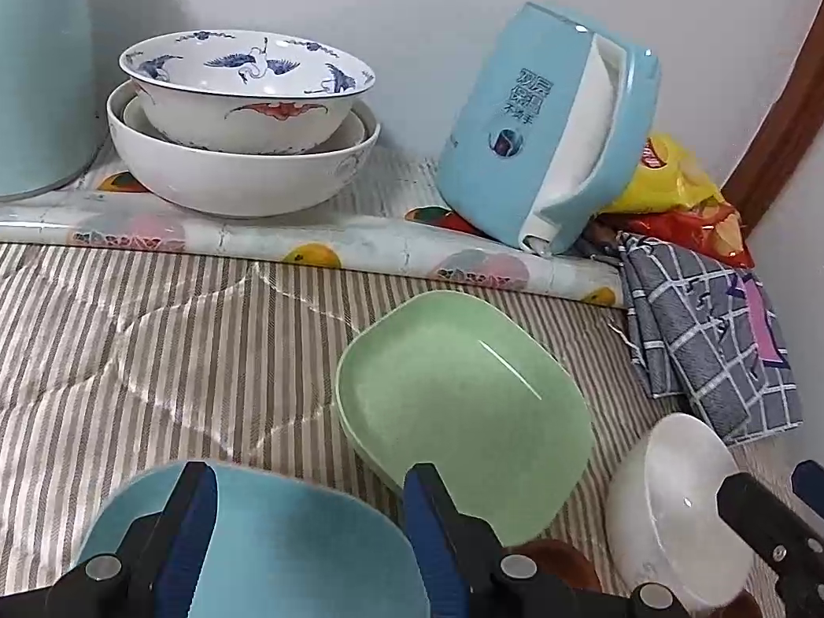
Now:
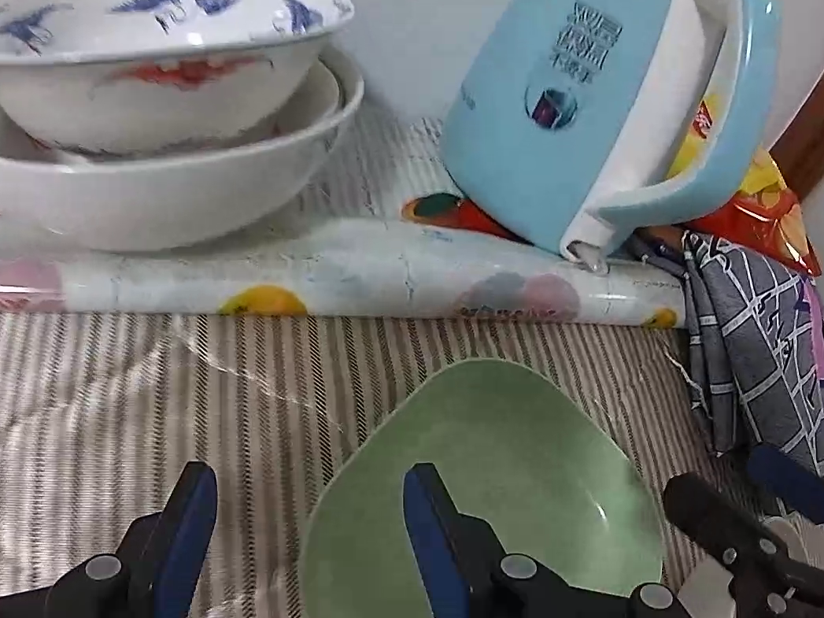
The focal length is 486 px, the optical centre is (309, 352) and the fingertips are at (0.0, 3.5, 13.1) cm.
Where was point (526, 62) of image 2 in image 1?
[489, 112]
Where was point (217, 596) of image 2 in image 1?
[276, 420]
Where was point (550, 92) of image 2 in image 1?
[505, 131]
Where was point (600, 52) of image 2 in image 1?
[537, 101]
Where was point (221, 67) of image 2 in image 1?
[300, 108]
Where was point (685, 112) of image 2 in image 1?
[595, 138]
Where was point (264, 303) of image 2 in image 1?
[313, 256]
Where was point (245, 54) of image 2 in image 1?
[313, 103]
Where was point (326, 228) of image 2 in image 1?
[353, 219]
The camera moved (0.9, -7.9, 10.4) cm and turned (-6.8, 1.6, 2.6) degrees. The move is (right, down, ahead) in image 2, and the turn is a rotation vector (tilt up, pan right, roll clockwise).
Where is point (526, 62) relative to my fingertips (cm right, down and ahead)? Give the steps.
Same point in image 1: (489, 112)
Lens distortion: too large to triangulate
Depth by eye ≈ 20.3 cm
Right of the camera ≈ 11.4 cm
Down from the camera ≈ -15.2 cm
From the fingertips = (right, down, depth) − fingertips = (11.4, -15.2, 20.3) − (0.0, 3.5, 13.1) = (11.4, -18.7, 7.2) cm
Is that point where the fingertips would close? no
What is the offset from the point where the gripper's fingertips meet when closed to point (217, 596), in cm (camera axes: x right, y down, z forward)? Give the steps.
Same point in image 1: (276, 420)
Lens distortion: too large to triangulate
Depth by eye ≈ 15.3 cm
Right of the camera ≈ -3.2 cm
Down from the camera ≈ 8.6 cm
From the fingertips = (right, down, depth) − fingertips = (-3.2, 8.6, 15.3) − (0.0, 3.5, 13.1) = (-3.2, 5.1, 2.2) cm
Is that point where the fingertips would close? no
